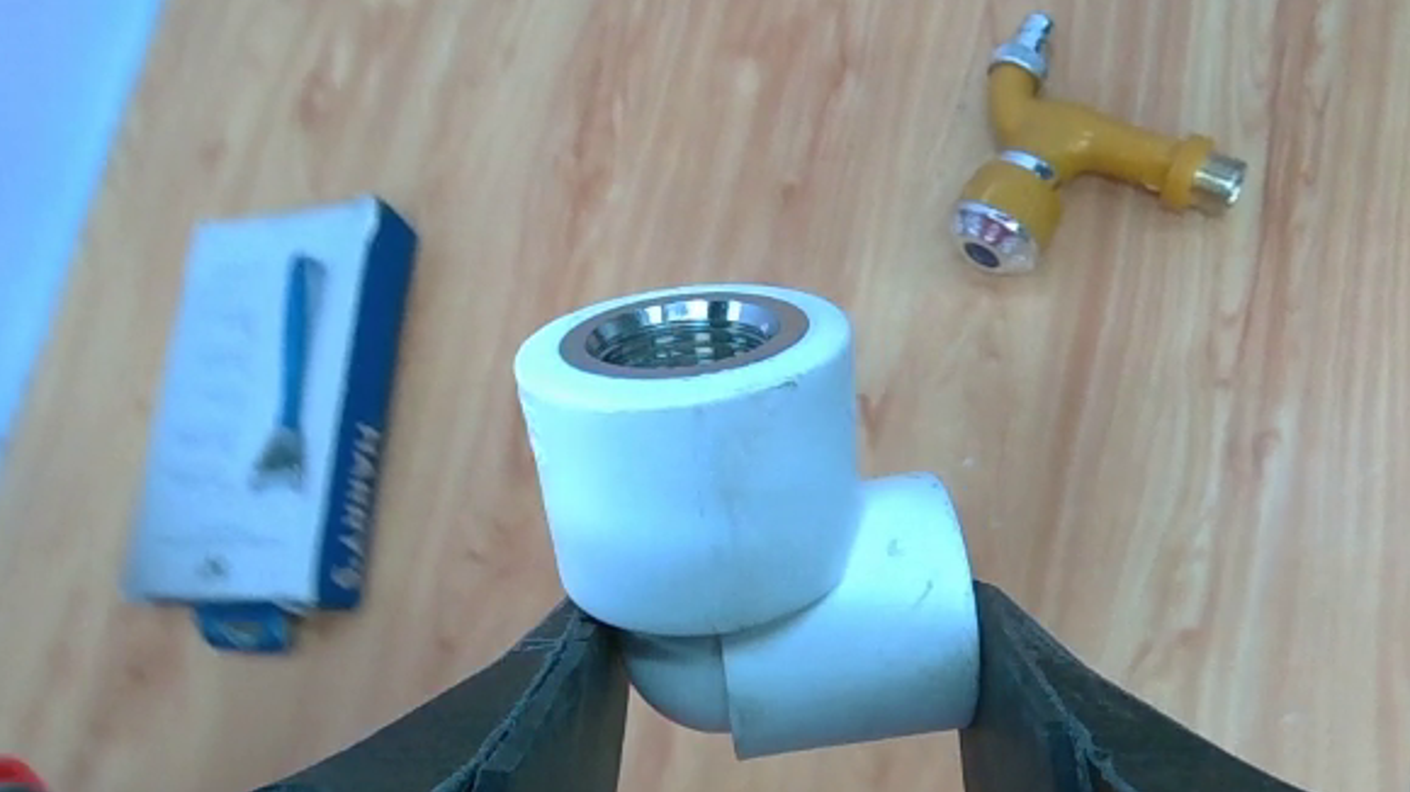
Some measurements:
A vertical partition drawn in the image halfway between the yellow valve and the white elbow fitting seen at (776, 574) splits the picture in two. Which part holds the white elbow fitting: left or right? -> left
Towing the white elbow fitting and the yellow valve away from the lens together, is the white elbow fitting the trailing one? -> yes
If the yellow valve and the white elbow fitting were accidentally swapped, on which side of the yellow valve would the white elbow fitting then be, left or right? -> right
